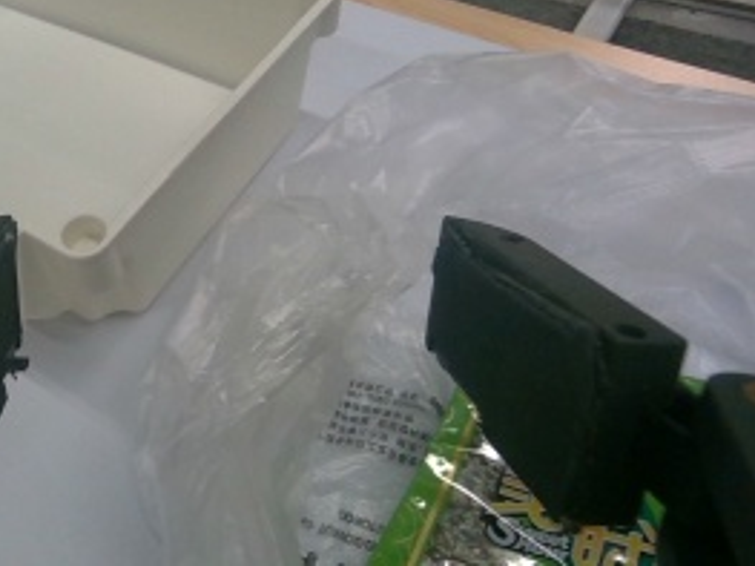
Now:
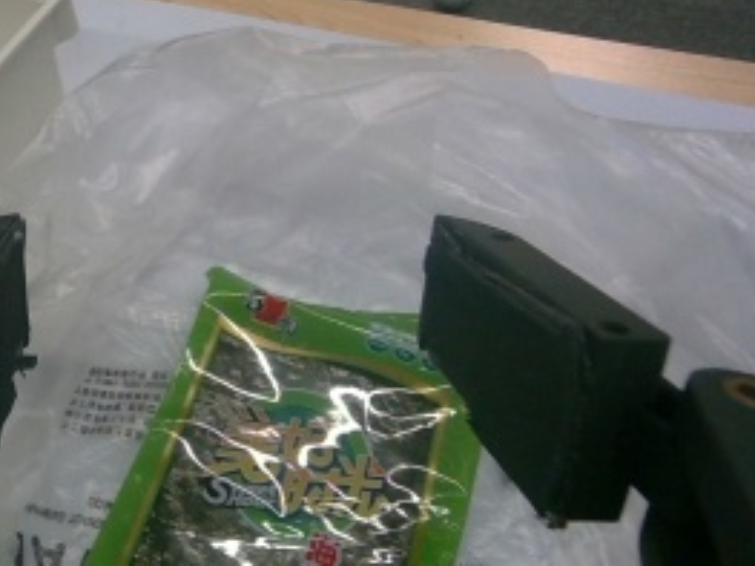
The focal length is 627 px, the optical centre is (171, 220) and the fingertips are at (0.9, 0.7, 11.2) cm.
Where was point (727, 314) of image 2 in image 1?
out of view
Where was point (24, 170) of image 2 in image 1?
[310, 165]
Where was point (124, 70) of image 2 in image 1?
[421, 77]
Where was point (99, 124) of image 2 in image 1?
[390, 129]
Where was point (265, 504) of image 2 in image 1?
[551, 555]
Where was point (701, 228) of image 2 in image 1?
out of view
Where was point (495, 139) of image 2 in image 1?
out of view
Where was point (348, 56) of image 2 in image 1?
[693, 99]
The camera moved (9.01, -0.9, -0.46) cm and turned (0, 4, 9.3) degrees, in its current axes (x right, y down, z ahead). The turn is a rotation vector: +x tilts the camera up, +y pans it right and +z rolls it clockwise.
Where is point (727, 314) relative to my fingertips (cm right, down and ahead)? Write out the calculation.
Match in image 1: out of view, so can't triangulate
Depth by eye ≈ 19.7 cm
Right of the camera ≈ 17.7 cm
Down from the camera ≈ 3.0 cm
Offset = (right, down, depth) − fingertips = (17.7, 3.0, 19.7) − (0.9, 0.7, 11.2) = (16.8, 2.3, 8.5) cm
Between the fingers? no
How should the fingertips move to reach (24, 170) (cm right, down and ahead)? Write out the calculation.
Match in image 1: (310, 165)
Lens distortion: small
Corrected for the turn = (310, 165) rotated by (0, -4, -9.3) degrees = (254, 148)
Disparity in x = 254 − 24 = 230 px
Pixels from centre = 254 − 171 = 83 px
Depth = (focal length × move right − pixels from centre × move ahead) ÷ disparity = (627 × 9.01 − 83 × (-0.46)) ÷ 230 = (5649.27 − (-38.18)) ÷ 230 = 5687.45 ÷ 230 = 24.7 cm
Right of the camera = (x − centre x) × depth ÷ focal length = (24 − 171) × 24.7 ÷ 627 = -5.8 cm
Down from the camera = (y − centre y) × depth ÷ focal length = (170 − 220) × 24.7 ÷ 627 = -2.0 cm
Offset = (right, down, depth) − fingertips = (-5.8, -2.0, 24.7) − (0.9, 0.7, 11.2) = (-6.7, -2.7, 13.5) cm
Between the fingers? no
